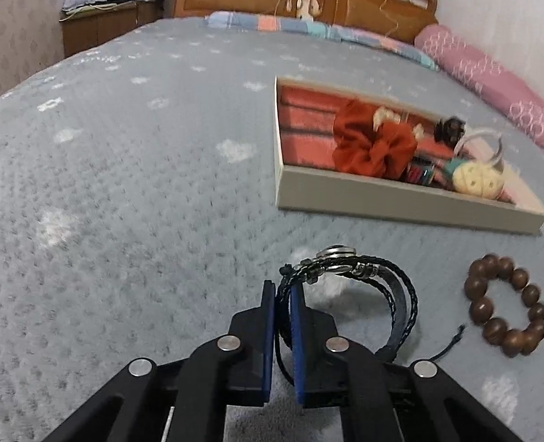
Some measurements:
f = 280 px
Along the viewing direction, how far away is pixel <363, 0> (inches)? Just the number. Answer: 53.7
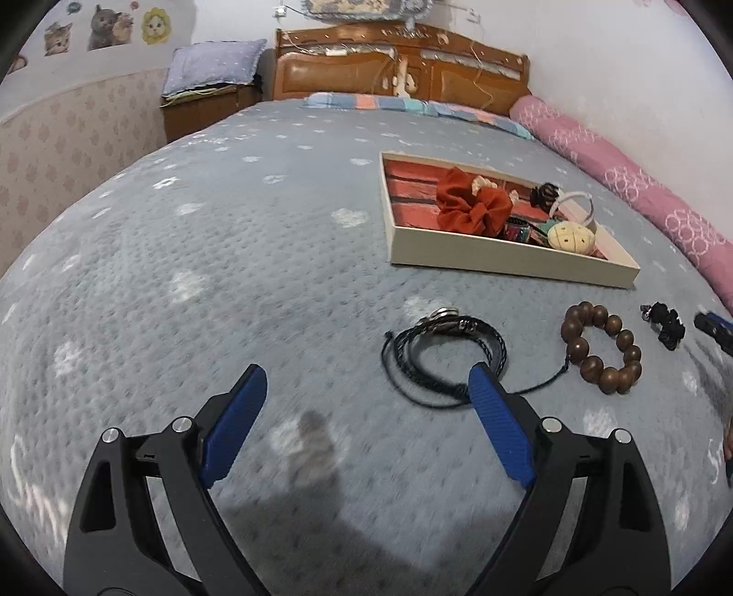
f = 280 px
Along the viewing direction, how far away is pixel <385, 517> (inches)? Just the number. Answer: 3.8
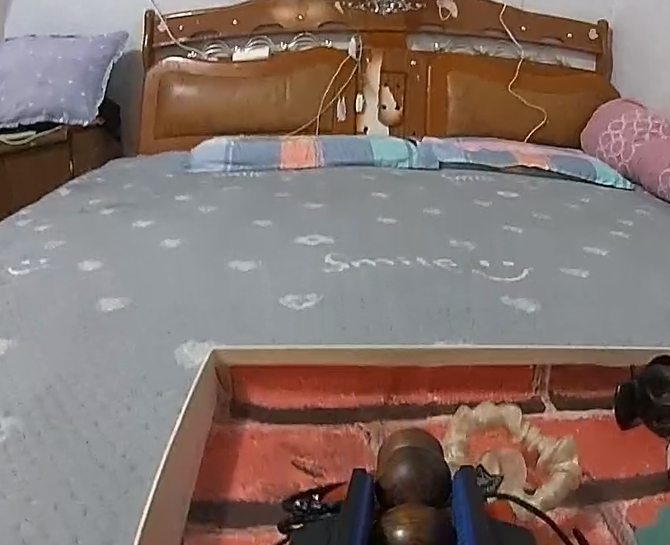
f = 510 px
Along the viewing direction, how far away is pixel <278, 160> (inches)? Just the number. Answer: 52.5
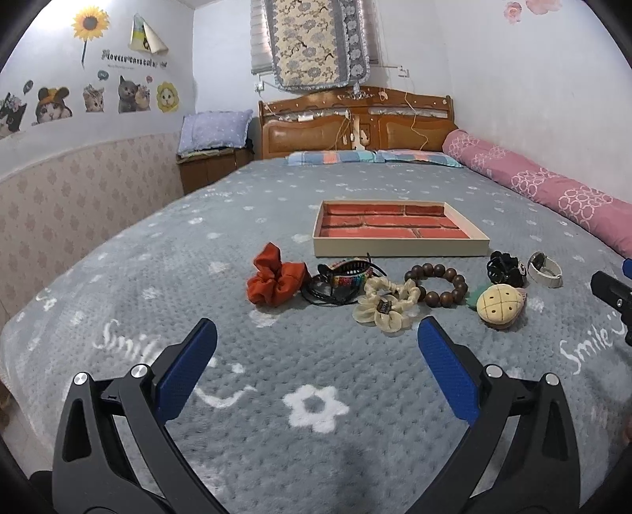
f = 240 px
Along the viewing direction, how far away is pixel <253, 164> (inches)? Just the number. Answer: 69.5
